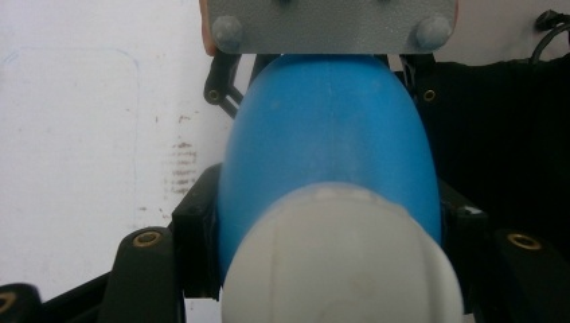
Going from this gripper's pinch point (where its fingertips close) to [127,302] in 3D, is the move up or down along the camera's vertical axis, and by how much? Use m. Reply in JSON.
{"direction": "down", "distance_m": 0.018}

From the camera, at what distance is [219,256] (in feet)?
0.264

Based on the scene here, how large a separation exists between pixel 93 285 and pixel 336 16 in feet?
0.292

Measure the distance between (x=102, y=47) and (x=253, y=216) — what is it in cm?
40.0

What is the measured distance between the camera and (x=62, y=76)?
366mm

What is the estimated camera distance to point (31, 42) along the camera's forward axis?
1.205ft

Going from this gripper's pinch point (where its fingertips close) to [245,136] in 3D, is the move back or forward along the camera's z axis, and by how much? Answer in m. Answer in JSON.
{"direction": "back", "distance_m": 0.031}

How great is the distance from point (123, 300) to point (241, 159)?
1.65 inches

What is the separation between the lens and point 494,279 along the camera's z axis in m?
0.066

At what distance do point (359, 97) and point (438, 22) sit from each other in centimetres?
4.2

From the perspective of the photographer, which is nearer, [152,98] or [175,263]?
[175,263]

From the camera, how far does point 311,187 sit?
6.8 cm

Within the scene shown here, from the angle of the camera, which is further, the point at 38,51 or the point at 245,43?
the point at 38,51

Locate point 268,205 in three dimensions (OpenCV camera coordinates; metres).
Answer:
(-0.004, 0.011, 0.071)

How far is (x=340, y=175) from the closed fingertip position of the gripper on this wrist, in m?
0.044

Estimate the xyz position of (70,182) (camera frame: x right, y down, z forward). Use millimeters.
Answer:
(-271, 26, 365)

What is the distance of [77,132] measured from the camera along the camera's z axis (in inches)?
14.38

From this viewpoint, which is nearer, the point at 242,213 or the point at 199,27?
the point at 242,213

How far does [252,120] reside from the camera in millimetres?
83

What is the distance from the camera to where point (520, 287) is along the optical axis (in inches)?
2.15

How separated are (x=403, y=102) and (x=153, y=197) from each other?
13.67 inches

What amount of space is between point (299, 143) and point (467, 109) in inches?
17.14

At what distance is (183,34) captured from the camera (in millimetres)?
364

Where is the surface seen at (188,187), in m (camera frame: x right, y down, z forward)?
(-0.119, 0.032, 0.361)

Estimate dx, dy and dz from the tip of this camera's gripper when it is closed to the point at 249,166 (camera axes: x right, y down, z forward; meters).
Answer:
(-0.019, -0.006, -0.035)
